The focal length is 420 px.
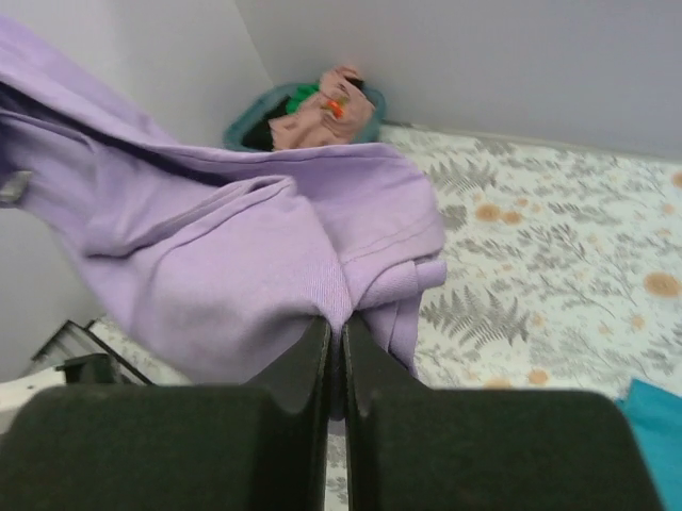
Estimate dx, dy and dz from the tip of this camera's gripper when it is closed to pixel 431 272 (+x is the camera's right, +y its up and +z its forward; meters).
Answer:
(0.034, 0.015, 0.002)

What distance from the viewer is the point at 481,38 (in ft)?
2.287

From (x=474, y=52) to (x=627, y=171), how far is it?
0.321 metres

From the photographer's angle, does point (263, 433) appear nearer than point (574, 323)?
Yes

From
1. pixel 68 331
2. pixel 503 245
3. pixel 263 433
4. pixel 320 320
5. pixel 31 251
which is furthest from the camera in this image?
pixel 68 331

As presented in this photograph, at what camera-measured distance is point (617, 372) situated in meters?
0.498

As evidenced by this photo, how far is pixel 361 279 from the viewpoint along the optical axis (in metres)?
0.146

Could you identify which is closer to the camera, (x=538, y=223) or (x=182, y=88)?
(x=538, y=223)

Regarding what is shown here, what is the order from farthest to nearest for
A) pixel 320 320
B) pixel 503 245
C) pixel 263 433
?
pixel 503 245, pixel 320 320, pixel 263 433

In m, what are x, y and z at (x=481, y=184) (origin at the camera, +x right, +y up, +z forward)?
(0.249, 0.135, 0.746)

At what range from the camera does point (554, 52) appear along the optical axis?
25.54 inches

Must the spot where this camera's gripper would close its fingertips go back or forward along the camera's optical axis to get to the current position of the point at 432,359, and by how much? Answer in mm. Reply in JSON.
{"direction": "forward", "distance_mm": 429}

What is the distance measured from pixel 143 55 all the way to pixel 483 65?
0.648 m

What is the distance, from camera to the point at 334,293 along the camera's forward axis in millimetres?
137

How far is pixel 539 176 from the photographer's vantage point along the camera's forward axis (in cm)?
71.7

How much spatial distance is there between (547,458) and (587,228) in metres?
0.699

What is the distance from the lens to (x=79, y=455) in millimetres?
31

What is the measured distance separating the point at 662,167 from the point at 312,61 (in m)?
0.715

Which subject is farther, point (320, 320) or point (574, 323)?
point (574, 323)

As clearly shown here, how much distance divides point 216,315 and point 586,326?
536mm

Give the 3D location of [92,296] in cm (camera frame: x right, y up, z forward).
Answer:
(-52.9, -7.7, 88.2)

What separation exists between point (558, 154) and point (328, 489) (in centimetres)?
79.0

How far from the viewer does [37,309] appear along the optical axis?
80.2 centimetres

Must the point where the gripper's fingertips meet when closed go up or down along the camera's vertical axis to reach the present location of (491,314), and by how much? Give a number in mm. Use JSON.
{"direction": "down", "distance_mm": 58}

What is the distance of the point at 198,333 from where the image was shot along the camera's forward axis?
16.2 cm

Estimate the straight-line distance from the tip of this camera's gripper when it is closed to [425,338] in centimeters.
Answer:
47.6

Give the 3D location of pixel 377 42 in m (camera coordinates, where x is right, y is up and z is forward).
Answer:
(0.071, 0.428, 0.816)
